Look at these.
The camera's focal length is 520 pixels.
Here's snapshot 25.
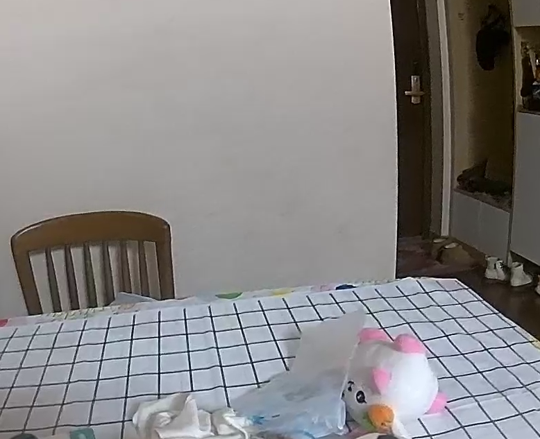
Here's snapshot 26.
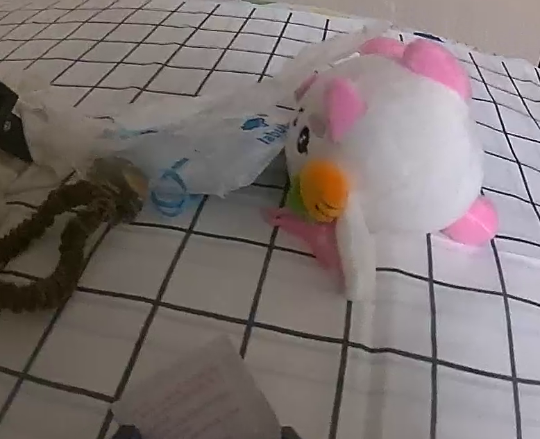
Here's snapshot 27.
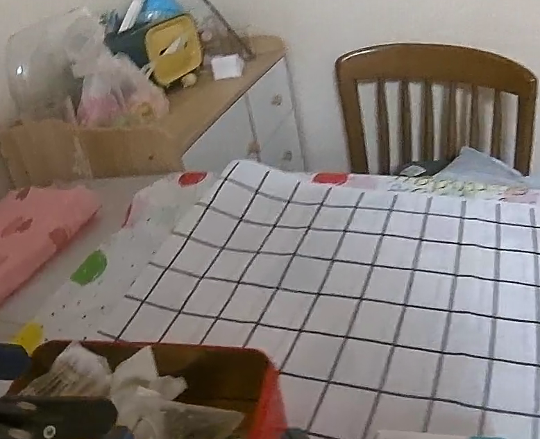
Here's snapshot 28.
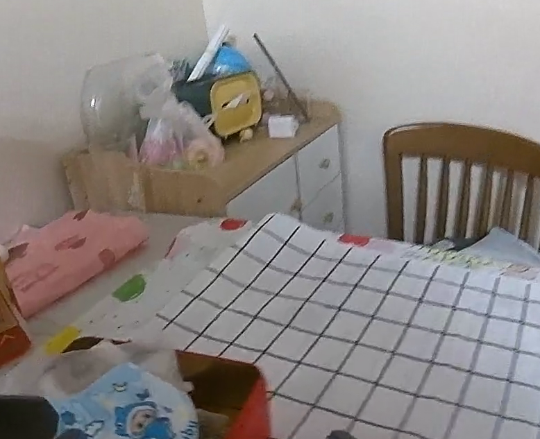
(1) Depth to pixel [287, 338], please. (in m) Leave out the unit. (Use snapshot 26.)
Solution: 0.20
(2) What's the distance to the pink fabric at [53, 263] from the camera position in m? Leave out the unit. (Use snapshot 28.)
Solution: 0.70
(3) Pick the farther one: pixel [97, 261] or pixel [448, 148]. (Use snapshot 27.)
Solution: pixel [448, 148]
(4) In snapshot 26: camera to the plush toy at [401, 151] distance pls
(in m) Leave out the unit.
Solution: 0.20
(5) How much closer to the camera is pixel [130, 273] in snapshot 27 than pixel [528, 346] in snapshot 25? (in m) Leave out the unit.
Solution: 0.10
